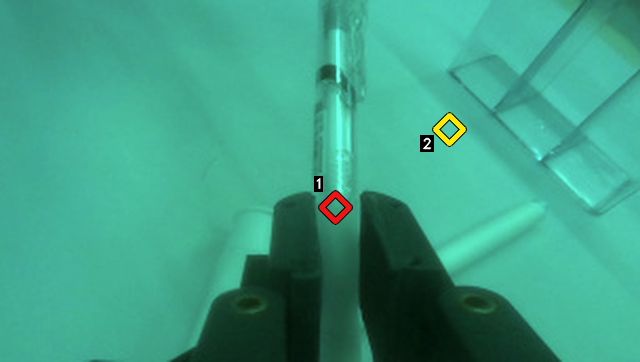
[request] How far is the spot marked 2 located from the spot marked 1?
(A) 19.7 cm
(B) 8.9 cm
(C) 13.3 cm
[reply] A
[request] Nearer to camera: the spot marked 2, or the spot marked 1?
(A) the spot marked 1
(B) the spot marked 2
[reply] A
